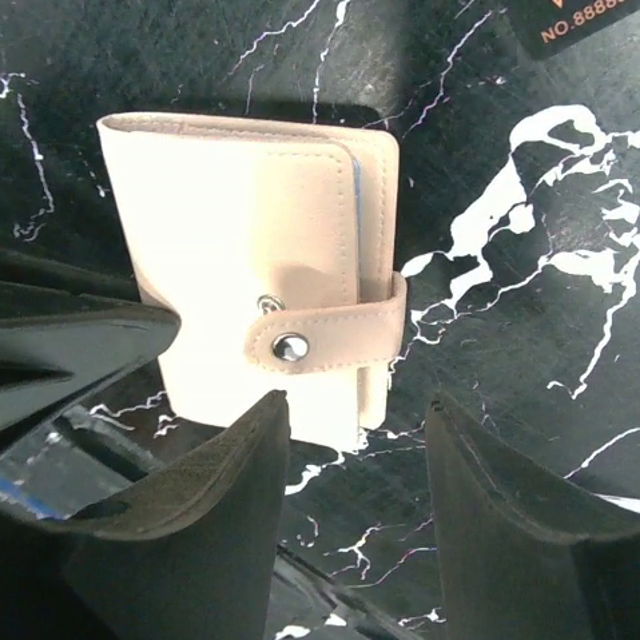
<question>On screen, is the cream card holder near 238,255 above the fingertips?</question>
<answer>Yes.</answer>
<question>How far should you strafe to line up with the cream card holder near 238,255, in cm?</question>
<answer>Left: 3.3 centimeters.</answer>
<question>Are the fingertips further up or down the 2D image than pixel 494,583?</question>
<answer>Up.</answer>
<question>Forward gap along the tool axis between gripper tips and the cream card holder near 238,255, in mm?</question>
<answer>40 millimeters.</answer>
